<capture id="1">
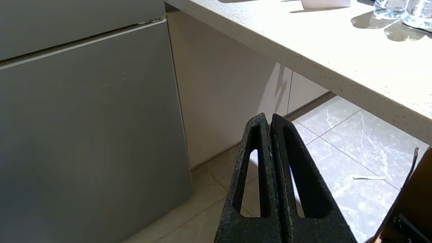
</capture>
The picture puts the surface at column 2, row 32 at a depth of 64.0 centimeters.
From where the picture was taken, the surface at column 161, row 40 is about 85.5 centimeters away.
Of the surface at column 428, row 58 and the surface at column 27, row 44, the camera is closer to the surface at column 428, row 58.
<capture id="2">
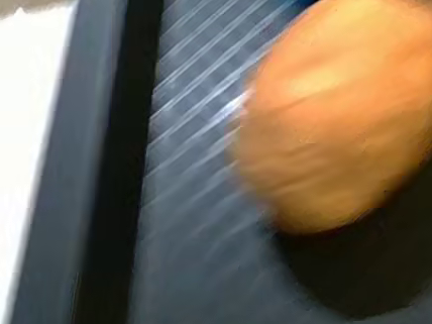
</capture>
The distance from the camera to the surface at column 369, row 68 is 21.8 centimeters.
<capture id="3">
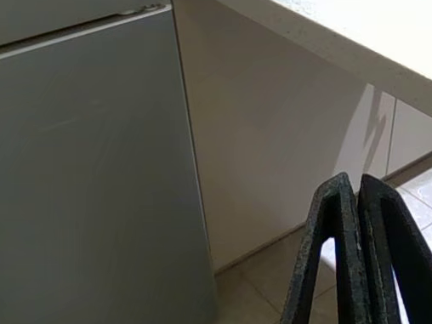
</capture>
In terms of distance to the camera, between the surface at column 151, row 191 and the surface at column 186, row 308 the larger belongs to the surface at column 186, row 308.
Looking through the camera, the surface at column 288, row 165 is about 130.4 centimeters away.
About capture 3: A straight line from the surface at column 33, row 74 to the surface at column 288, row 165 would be 66.5 centimeters long.
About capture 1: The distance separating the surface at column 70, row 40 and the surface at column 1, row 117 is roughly 23.0 centimeters.
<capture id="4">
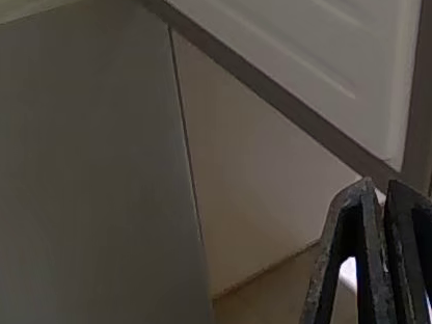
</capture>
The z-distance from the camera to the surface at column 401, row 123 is 41.1 centimeters.
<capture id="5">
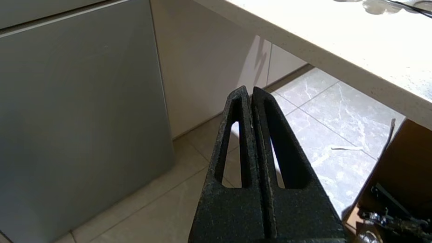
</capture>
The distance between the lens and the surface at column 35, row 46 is 69.6 centimeters.
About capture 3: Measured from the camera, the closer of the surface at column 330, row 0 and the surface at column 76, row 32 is the surface at column 330, row 0.
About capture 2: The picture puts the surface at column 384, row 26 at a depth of 22.4 centimeters.
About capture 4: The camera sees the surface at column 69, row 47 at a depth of 82.0 centimeters.
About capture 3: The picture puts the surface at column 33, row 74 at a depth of 79.7 centimeters.
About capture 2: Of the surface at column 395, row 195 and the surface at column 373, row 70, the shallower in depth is the surface at column 373, row 70.
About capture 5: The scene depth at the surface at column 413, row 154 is 106.0 centimeters.
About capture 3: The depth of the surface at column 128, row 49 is 84.9 centimeters.
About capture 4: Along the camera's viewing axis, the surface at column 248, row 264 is 131.3 centimeters out.
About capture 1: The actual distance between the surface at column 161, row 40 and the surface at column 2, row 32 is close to 34.5 centimeters.
